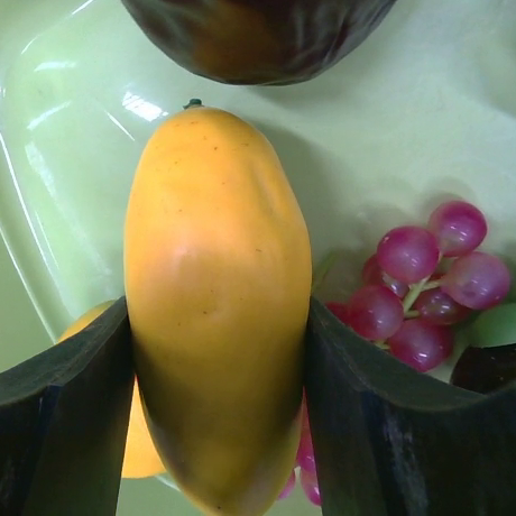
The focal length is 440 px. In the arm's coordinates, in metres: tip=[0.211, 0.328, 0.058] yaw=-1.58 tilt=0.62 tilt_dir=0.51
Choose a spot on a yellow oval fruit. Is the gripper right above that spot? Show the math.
Yellow oval fruit: at (215, 314)
Going straight down, the gripper lands at: (222, 307)
Error right in the picture ~ 0.014 m
Error up in the picture ~ 0.019 m
Picture right, in the arm's axes = (cos(yaw), sin(yaw)) = (cos(-1.58), sin(-1.58)) = (-0.009, -1.000)
Picture up, in the arm's axes = (-sin(yaw), cos(yaw)) = (1.000, -0.009)
Move = error right * picture right + error up * picture up = 0.014 * (-0.009, -1.000) + 0.019 * (1.000, -0.009) = (0.019, -0.014) m
New position = tip + move = (0.211, 0.328) + (0.019, -0.014) = (0.230, 0.314) m
Distance to move = sqrt(0.019**2 + (-0.014)**2) = 0.024 m
Lined up (within 0.02 m)? 0.024 >= 0.02, so no
